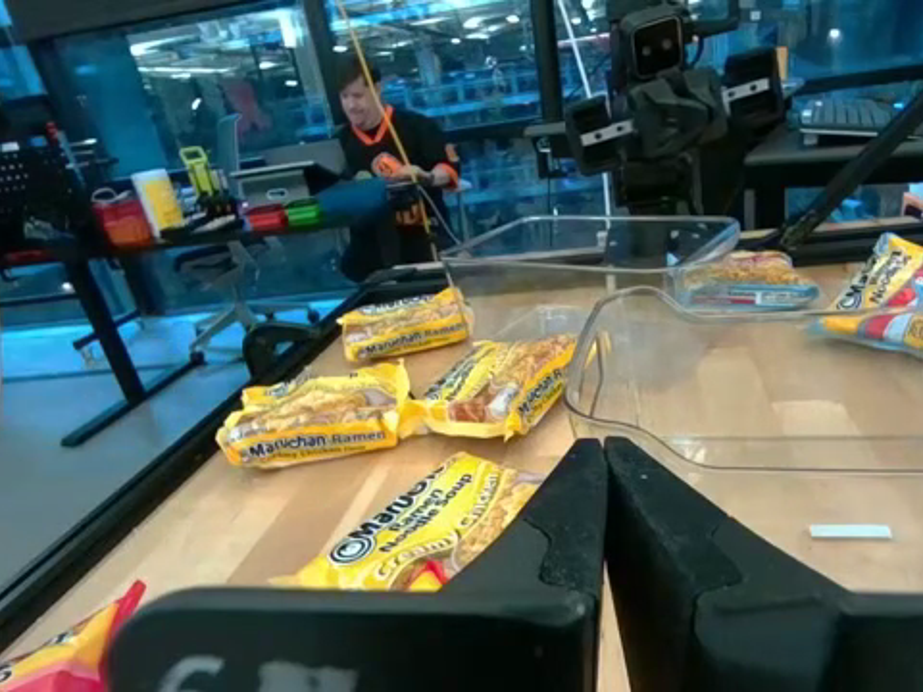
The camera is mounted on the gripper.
Of the yellow Maruchan noodle packet at (327,420) and the red Maruchan packet at (75,644), nearest the camera position is the red Maruchan packet.
The longest side of the yellow Maruchan noodle packet at (327,420) is approximately 14 cm.
